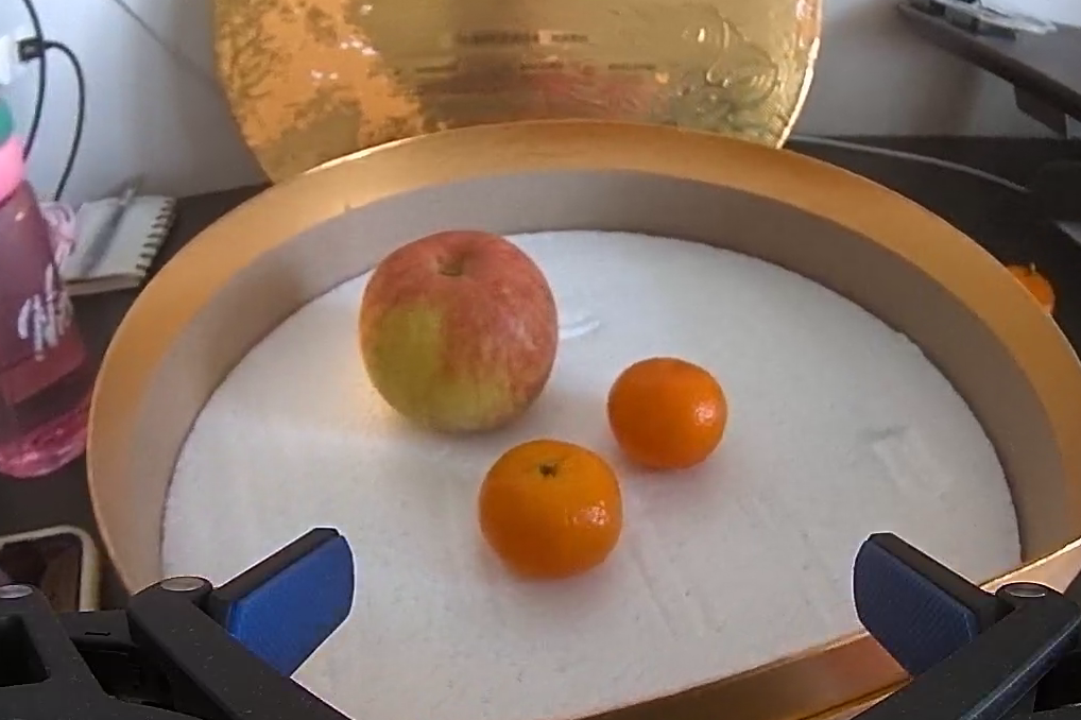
If a robot mixed up left and right and fetched what it thought was the right one of the notepad at pixel 116,242 and the apple at pixel 458,328 in this image, which would it bring, the apple at pixel 458,328 or the notepad at pixel 116,242? Return JSON. -> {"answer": "the notepad"}
Which way, left or right in the camera's view, would the phone at pixel 53,565 move if kicked on the side turned away from the apple at pixel 458,328? Return JSON. -> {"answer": "right"}
If the only one of the apple at pixel 458,328 and the notepad at pixel 116,242 left unmoved is the one nearest the lens, is the notepad at pixel 116,242 left unmoved? Return JSON. -> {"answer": "no"}
